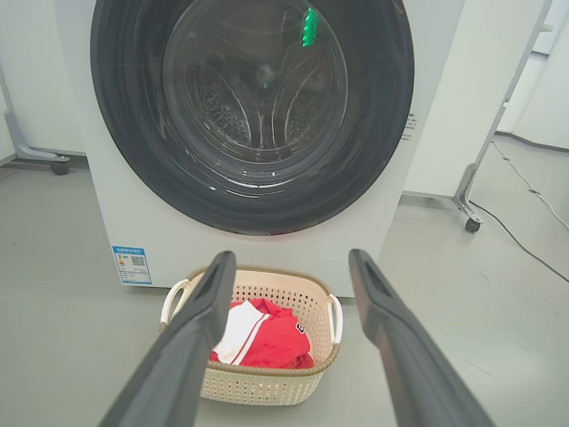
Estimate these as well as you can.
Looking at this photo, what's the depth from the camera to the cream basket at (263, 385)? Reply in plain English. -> Somewhere near 0.433 m.
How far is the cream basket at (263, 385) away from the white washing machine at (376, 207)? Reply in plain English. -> Estimated: 0.392 m.
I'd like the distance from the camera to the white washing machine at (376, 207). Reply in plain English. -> 0.597 m or so.
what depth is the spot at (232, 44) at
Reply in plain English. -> I'd estimate 0.487 m.
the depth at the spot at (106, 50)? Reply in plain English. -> Depth: 0.432 m.
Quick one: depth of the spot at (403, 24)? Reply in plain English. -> I'd say 0.417 m.
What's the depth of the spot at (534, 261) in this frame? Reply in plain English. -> That's 1.026 m.
